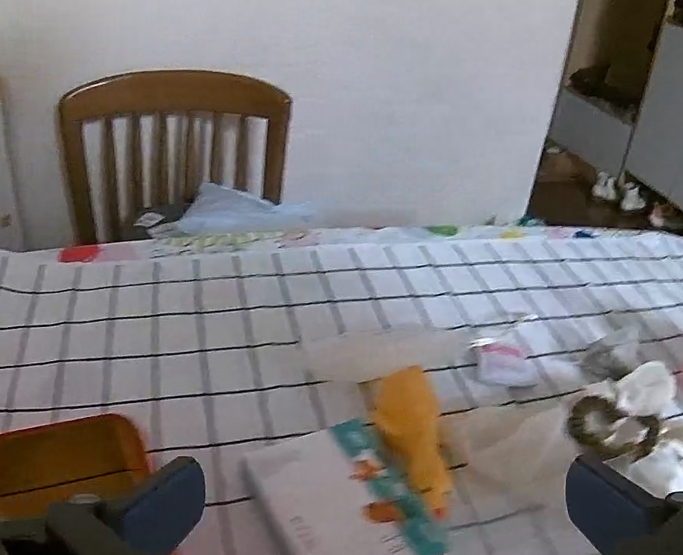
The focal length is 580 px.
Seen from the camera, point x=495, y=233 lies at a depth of 65 centimeters.
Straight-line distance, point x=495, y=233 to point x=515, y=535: 39 centimeters.
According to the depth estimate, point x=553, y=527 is 33 centimeters from the camera.
